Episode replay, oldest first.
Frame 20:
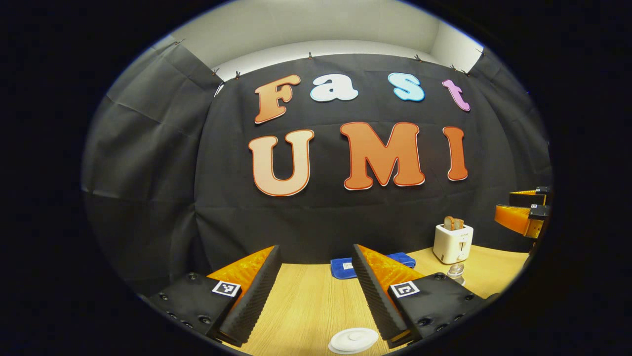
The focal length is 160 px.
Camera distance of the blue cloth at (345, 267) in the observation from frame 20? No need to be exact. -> 548 mm
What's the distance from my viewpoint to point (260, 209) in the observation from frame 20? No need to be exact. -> 657 mm
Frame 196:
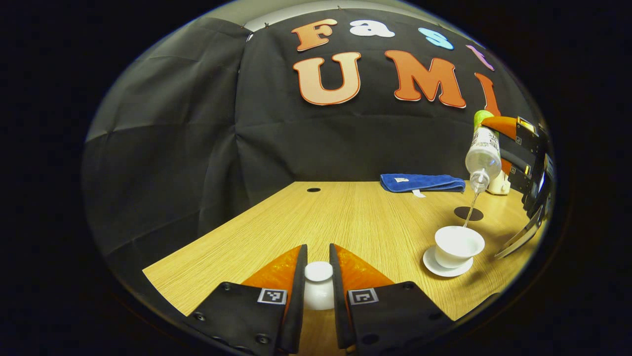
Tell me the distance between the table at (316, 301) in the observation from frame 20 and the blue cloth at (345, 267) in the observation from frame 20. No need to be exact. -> 231 mm
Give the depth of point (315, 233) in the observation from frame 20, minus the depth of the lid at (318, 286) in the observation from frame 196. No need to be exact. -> 558 mm
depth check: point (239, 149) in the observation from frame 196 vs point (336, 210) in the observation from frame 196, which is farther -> Point (239, 149) in the observation from frame 196
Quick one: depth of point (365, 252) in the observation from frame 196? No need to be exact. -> 243 mm
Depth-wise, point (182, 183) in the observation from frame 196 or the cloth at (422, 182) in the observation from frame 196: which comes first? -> Point (182, 183) in the observation from frame 196
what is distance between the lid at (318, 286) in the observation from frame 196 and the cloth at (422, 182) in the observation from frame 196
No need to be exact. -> 605 mm
